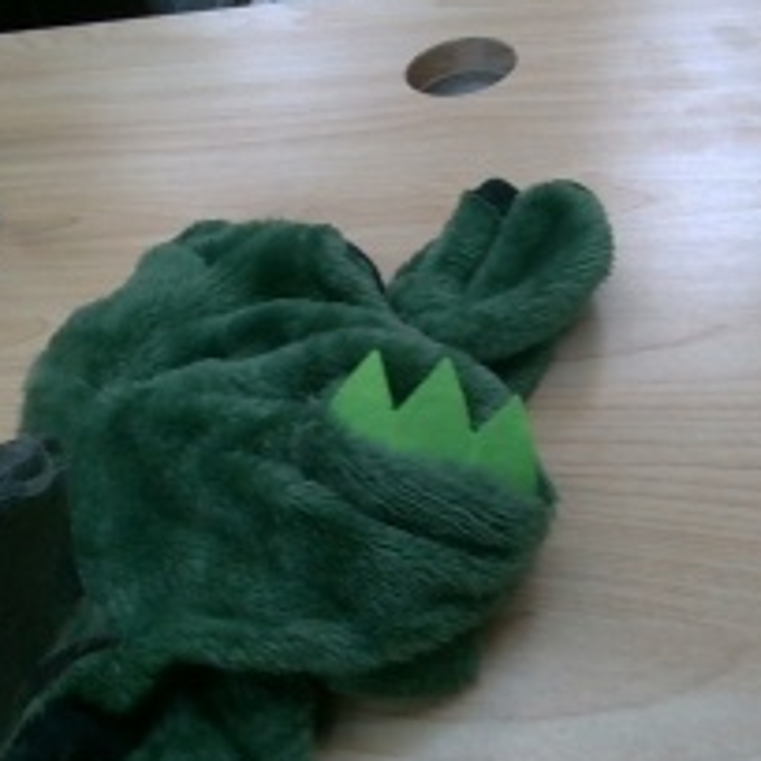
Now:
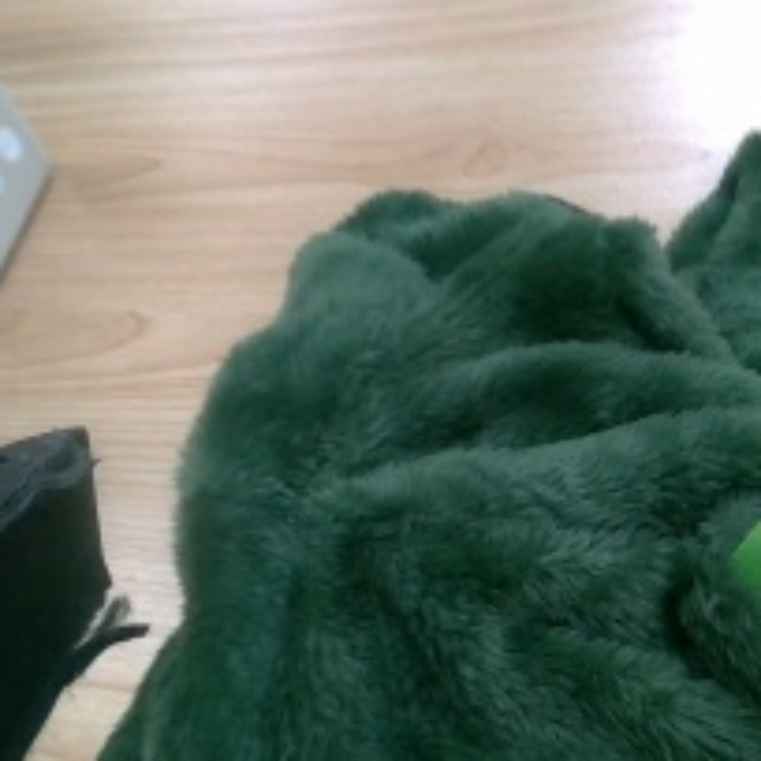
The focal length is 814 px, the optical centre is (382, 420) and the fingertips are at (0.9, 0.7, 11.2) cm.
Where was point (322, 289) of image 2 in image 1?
[139, 273]
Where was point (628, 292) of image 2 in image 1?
[313, 266]
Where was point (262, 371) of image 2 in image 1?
[87, 318]
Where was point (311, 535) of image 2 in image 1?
[98, 411]
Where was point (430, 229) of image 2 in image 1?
[214, 237]
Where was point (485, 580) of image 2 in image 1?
[189, 424]
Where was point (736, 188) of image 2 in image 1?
[448, 226]
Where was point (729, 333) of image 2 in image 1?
[415, 311]
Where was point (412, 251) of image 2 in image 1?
[199, 250]
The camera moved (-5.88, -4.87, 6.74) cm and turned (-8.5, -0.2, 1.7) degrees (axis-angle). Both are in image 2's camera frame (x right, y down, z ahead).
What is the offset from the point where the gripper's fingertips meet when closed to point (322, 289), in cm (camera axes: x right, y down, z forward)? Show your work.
In image 1: (139, 273)
Lens distortion: small
Without the rotation = (139, 273) rotated by (8.5, 0.2, -1.7) degrees = (127, 152)
Disparity in x = 127 - 322 = -195 px
Pixels from centre = 127 - 382 = -255 px
Depth = (focal length * move right - pixels from centre * move ahead) / disparity = (814 * (-5.88) - (-255) * 6.74) / (-195) = (-4786.32 - (-1718.7)) / (-195) = -3067.62 / (-195) = 15.7 cm
Right of the camera = (x - centre x) * depth / focal length = (322 - 382) * 15.7 / 814 = -1.2 cm
Down from the camera = (y - centre y) * depth / focal length = (289 - 420) * 15.7 / 814 = -2.5 cm
From the fingertips = (right, down, depth) - fingertips = (-1.2, -2.5, 15.7) - (0.9, 0.7, 11.2) = (-2.1, -3.2, 4.5) cm
Would the fingertips close on that exact spot? no
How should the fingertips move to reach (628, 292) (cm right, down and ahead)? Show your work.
In image 1: (313, 266)
Lens distortion: small
Without the rotation = (313, 266) rotated by (8.5, 0.2, -1.7) degrees = (307, 139)
Disparity in x = 307 - 628 = -321 px
Pixels from centre = 307 - 382 = -75 px
Depth = (focal length * move right - pixels from centre * move ahead) / disparity = (814 * (-5.88) - (-75) * 6.74) / (-321) = (-4786.32 - (-505.5)) / (-321) = -4280.82 / (-321) = 13.3 cm
Right of the camera = (x - centre x) * depth / focal length = (628 - 382) * 13.3 / 814 = 4.0 cm
Down from the camera = (y - centre y) * depth / focal length = (292 - 420) * 13.3 / 814 = -2.1 cm
From the fingertips = (right, down, depth) - fingertips = (4.0, -2.1, 13.3) - (0.9, 0.7, 11.2) = (3.1, -2.8, 2.1) cm
Would the fingertips close on that exact spot? no
